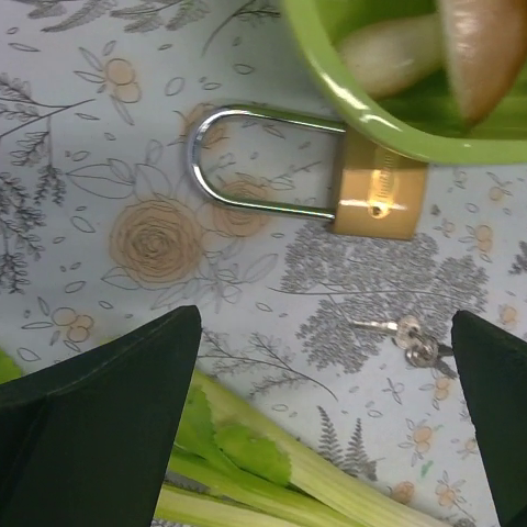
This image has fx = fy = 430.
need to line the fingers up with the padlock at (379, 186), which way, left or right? Horizontally, the padlock at (379, 186) is offset from the gripper to the right.
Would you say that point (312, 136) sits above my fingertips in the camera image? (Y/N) Y.
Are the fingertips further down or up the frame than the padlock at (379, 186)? In the frame, the fingertips appear further down.
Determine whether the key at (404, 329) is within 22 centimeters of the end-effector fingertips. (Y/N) Y.
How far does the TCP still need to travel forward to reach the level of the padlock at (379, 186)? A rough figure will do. The remaining forward travel before the fingers are even with the padlock at (379, 186) is 8 centimeters.
